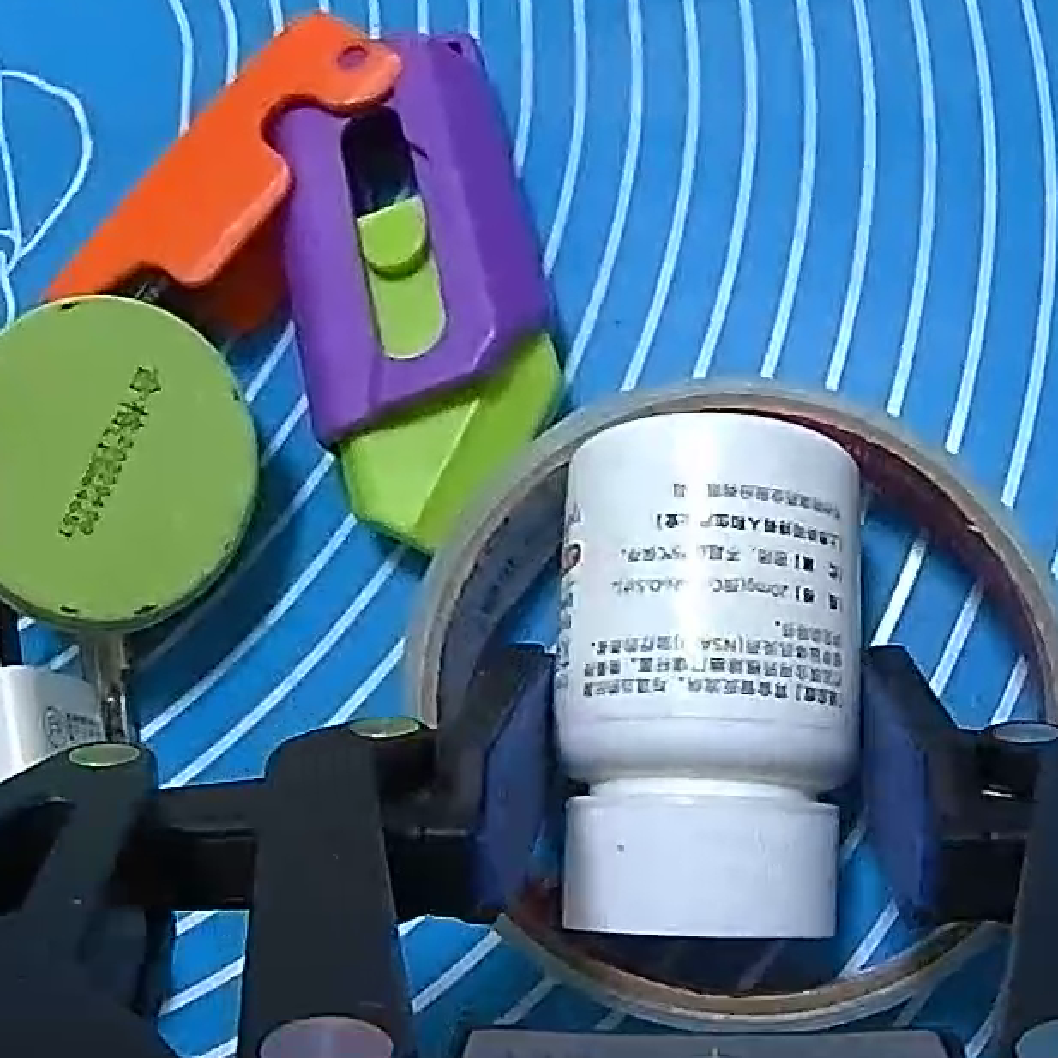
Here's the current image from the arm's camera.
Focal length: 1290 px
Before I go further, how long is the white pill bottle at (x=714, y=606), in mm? approximately 55mm
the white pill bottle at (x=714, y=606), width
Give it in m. approximately 0.031m
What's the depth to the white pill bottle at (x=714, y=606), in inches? approximately 5.0in
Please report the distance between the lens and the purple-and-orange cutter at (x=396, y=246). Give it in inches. approximately 7.5in
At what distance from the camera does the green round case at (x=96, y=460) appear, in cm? approximately 16.7cm
